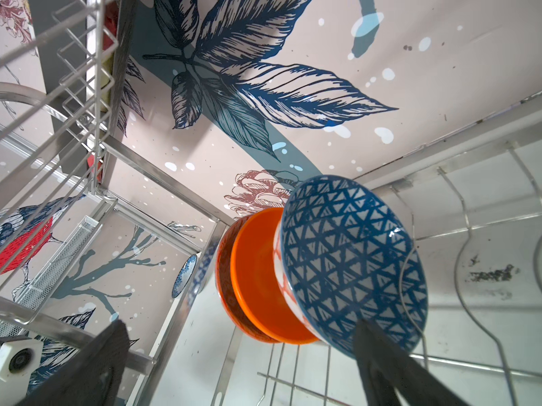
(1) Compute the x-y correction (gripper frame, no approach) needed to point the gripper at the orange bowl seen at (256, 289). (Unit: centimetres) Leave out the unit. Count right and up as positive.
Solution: +1.6, -7.0
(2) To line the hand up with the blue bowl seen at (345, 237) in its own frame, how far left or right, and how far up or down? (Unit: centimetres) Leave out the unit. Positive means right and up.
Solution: +9.1, -2.8
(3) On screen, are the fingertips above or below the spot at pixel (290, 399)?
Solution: above
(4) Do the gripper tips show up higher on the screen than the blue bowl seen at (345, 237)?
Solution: no
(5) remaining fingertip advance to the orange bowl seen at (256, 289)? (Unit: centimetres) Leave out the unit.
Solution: 8.5
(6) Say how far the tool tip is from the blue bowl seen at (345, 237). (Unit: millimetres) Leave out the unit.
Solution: 137
